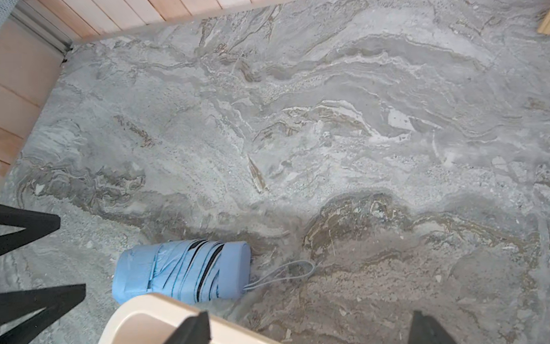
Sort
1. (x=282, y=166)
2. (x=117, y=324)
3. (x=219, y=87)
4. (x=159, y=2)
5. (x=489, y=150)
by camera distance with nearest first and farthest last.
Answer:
(x=117, y=324)
(x=489, y=150)
(x=282, y=166)
(x=219, y=87)
(x=159, y=2)

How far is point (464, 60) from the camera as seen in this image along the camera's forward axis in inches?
14.55

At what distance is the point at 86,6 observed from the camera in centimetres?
69.3

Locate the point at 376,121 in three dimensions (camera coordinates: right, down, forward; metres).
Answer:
(0.122, -0.058, 0.393)

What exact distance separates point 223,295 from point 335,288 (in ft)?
0.385

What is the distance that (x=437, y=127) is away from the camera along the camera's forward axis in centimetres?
35.7

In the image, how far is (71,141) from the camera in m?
0.640

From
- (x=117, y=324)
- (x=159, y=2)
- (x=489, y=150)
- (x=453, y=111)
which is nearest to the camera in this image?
(x=117, y=324)

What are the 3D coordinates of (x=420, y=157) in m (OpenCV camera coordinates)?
(0.159, -0.016, 0.355)

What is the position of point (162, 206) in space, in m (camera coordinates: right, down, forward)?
(-0.152, 0.041, 0.492)

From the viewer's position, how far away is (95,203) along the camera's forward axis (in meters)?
0.552

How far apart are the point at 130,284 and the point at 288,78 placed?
0.304m

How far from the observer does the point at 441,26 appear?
400 millimetres

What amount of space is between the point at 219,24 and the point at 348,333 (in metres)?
0.496

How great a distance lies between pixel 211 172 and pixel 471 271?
32.9 centimetres

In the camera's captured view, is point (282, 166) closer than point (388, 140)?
No

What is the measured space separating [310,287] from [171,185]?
0.246 meters

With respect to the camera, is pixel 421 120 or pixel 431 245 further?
pixel 421 120

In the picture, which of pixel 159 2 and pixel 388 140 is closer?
pixel 388 140

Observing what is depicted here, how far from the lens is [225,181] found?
1.507 ft

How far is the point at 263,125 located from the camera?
0.466m

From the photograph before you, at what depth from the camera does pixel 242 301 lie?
0.388 meters
